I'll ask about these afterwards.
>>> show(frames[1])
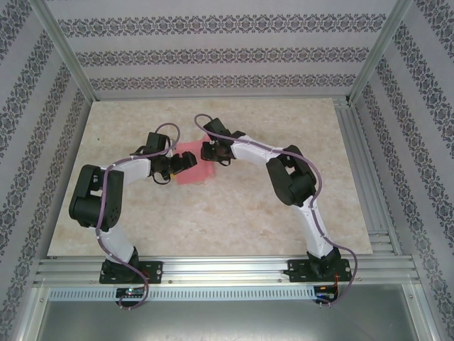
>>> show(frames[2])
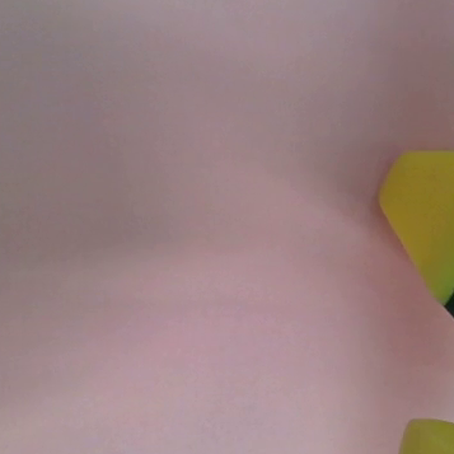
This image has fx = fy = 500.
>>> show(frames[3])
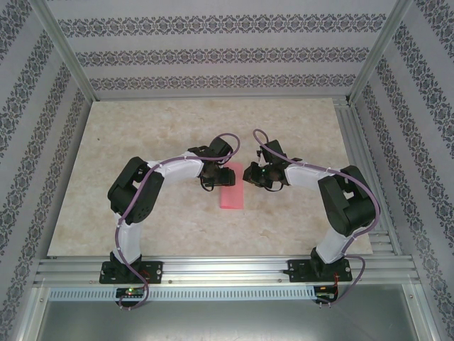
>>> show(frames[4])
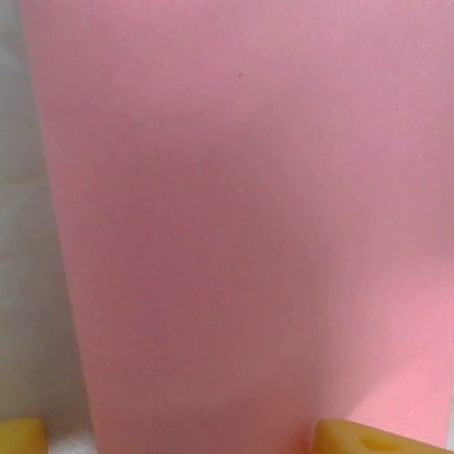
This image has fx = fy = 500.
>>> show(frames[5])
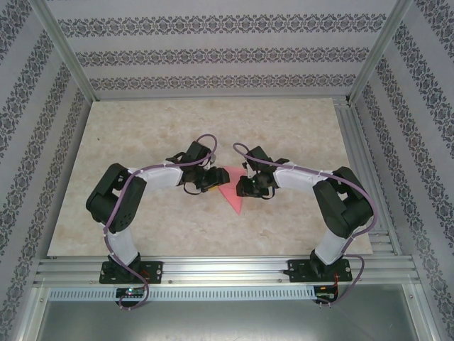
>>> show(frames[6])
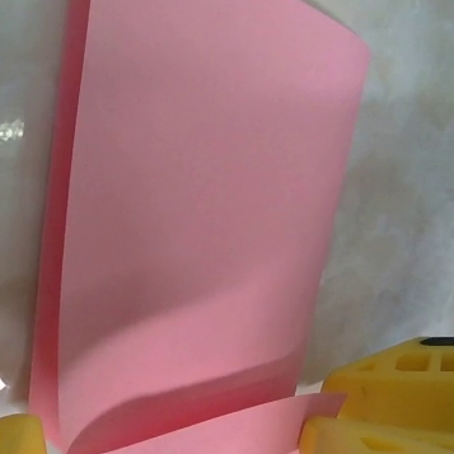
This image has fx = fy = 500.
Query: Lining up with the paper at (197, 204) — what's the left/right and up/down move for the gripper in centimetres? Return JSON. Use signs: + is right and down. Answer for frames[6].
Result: {"right_cm": 0.4, "down_cm": -3.2}
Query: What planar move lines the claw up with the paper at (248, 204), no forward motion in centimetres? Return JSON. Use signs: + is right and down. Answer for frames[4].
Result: {"right_cm": 1.2, "down_cm": -4.1}
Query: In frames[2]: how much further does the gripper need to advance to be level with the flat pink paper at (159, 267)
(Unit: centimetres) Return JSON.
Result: {"estimate_cm": 4.0}
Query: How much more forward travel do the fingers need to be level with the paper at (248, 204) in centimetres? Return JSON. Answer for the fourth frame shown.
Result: {"estimate_cm": 1.7}
